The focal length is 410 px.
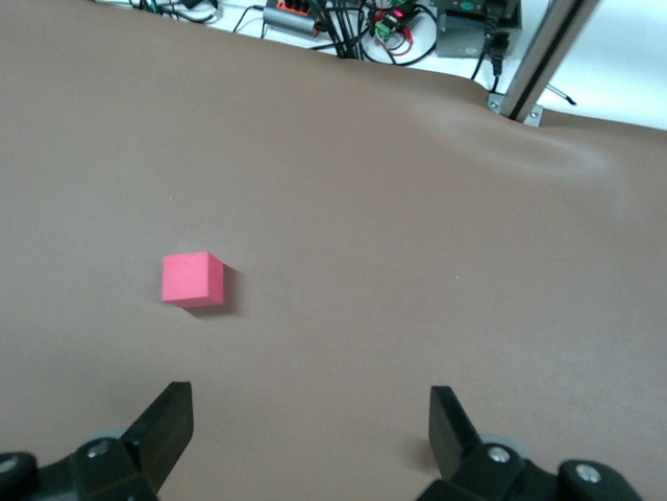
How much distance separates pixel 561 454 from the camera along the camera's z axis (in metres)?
0.473

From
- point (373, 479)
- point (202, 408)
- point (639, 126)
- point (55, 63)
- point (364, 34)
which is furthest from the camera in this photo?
point (55, 63)

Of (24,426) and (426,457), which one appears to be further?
(24,426)

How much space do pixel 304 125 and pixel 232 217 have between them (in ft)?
0.587

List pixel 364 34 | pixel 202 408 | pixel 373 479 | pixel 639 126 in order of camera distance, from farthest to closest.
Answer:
pixel 364 34 → pixel 639 126 → pixel 202 408 → pixel 373 479

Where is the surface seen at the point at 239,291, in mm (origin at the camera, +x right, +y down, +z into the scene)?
(-135, 51, 557)

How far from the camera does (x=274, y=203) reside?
589 millimetres

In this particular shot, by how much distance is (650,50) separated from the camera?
61.9 cm

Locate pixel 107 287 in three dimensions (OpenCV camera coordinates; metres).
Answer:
(-0.328, 0.047, 0.575)

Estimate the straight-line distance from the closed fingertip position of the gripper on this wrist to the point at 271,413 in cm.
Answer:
38.0

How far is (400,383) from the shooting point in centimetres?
50.8

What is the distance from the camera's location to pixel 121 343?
55.2 centimetres

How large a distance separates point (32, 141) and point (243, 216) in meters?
0.390

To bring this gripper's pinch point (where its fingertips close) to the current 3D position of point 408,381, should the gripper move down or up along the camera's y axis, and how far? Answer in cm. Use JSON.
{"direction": "down", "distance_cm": 9.7}

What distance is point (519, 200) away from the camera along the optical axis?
558mm

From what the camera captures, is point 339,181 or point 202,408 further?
point 339,181

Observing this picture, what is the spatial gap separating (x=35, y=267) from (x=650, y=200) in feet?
2.885

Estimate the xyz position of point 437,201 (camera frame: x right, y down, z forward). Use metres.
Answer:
(0.141, -0.074, 0.568)

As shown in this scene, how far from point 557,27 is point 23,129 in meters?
0.790

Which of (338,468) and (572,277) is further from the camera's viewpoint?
(572,277)

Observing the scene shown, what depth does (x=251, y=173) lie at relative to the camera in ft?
1.984

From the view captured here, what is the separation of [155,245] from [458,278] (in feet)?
1.412

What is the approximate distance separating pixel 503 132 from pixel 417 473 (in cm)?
47.5

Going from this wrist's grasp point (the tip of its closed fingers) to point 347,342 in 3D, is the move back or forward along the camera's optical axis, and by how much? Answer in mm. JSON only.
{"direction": "forward", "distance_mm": 363}

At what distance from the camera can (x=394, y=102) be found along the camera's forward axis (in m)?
0.616

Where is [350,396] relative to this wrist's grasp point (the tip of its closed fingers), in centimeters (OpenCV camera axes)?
(2.8, 11.6, 34.5)

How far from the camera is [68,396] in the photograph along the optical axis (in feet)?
1.765
